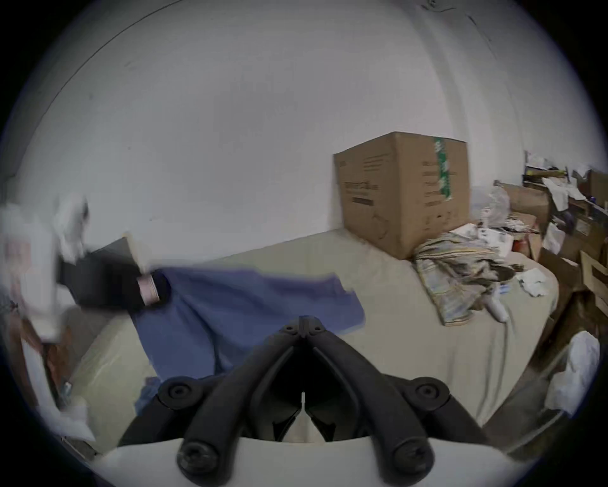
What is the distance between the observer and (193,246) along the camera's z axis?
1.030m

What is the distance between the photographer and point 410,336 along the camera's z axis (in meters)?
0.331

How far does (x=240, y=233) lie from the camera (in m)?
1.084

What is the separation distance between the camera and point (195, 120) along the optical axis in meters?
0.796

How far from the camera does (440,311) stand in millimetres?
358

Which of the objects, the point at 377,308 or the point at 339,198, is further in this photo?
the point at 339,198

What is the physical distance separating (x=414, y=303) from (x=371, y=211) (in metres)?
0.506

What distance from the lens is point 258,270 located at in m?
0.816

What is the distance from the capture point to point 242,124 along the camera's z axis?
88.0cm

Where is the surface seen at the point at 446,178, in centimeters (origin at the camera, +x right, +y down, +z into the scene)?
(62.2, -28.6, 59.1)

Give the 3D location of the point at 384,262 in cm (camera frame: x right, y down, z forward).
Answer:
(32.3, 7.2, 67.2)

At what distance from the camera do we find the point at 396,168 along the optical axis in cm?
55.8

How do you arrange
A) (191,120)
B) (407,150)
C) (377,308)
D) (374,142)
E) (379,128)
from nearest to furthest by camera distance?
(377,308)
(407,150)
(374,142)
(191,120)
(379,128)

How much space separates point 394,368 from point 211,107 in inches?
55.47

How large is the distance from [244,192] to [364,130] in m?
0.915

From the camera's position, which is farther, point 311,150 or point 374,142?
point 311,150

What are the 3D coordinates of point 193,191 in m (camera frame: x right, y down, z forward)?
(-0.675, -0.318, 0.933)

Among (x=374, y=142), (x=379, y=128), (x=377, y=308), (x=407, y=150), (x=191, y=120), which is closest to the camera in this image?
(x=377, y=308)

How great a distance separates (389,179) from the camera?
62.3cm

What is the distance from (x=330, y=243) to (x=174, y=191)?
1.003 m

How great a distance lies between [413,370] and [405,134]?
70.9 cm

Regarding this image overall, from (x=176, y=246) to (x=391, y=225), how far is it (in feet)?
4.091

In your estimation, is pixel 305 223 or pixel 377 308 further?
pixel 305 223
